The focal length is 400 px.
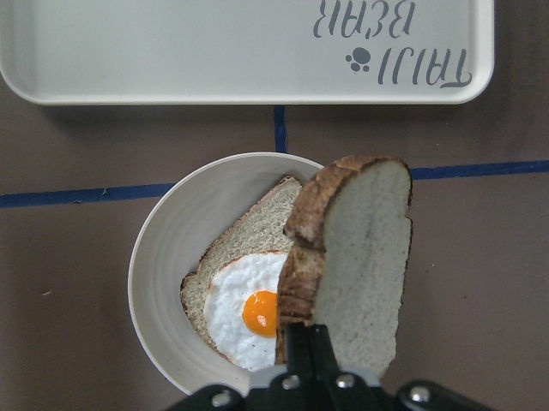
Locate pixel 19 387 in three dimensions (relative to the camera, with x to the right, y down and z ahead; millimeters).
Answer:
(-201, 142, 309)

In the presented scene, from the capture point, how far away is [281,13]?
31.1cm

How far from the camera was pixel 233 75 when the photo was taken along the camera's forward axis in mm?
309

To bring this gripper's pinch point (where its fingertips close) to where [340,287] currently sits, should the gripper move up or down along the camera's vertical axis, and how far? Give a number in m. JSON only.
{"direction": "up", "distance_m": 0.024}

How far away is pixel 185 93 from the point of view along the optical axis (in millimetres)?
306

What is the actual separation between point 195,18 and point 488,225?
0.960 feet

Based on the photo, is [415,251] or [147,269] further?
[415,251]

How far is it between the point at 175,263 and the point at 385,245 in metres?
0.18

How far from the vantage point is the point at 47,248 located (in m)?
0.30

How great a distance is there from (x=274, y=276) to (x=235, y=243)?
39mm

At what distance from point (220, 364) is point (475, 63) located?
31.9 cm

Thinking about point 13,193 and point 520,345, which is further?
point 520,345

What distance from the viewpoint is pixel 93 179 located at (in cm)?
30.6

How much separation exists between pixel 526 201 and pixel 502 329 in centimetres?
11.3

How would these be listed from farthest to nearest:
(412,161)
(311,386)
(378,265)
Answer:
1. (412,161)
2. (378,265)
3. (311,386)

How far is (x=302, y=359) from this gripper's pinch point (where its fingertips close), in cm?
3.3

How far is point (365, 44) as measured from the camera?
0.32 meters

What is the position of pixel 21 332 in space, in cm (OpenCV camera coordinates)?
(-19.7, 9.9, 30.7)

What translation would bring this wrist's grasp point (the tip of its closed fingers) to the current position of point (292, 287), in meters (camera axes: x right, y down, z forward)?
(-0.006, -0.026, -0.008)

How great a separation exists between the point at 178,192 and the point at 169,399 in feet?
0.56

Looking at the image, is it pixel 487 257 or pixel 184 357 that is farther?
pixel 487 257

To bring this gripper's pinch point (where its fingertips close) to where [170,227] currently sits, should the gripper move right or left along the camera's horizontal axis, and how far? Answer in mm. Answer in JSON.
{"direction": "left", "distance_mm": 90}

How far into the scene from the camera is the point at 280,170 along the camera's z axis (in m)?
0.30

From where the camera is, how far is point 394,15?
32.0 centimetres

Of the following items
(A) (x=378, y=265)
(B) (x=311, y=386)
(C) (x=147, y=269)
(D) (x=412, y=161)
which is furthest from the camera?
(D) (x=412, y=161)

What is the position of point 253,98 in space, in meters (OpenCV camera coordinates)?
(-0.018, -0.083, 0.309)

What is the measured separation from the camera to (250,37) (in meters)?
0.31
